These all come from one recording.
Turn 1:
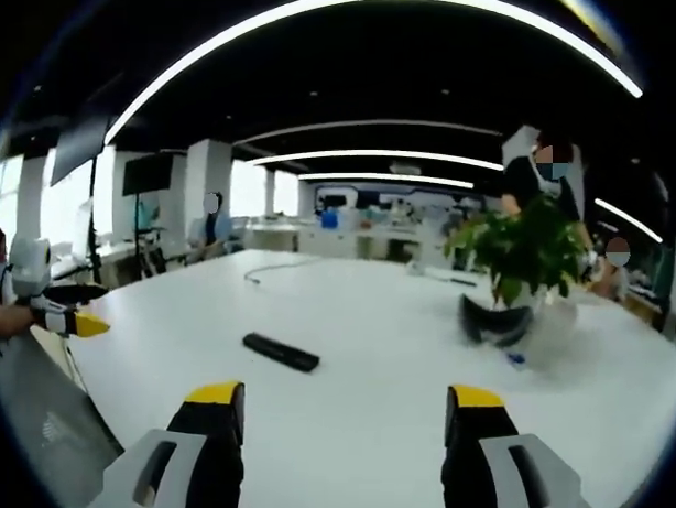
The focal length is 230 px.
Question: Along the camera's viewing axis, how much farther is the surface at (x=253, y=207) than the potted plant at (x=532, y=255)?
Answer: About 183 in

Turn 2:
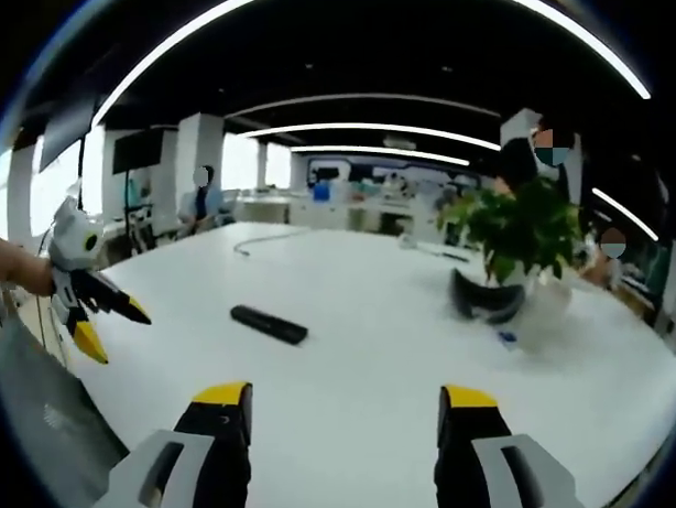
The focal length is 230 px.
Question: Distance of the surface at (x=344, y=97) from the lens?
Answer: About 123 in

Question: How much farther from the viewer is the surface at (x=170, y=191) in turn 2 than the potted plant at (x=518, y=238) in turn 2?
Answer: About 118 in

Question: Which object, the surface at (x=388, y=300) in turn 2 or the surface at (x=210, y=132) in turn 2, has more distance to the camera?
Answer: The surface at (x=210, y=132) in turn 2

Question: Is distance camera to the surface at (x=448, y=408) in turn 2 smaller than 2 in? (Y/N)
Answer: N

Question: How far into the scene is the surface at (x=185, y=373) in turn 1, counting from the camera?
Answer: About 11 in

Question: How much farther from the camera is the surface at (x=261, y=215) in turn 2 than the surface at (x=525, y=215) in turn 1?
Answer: 116 in

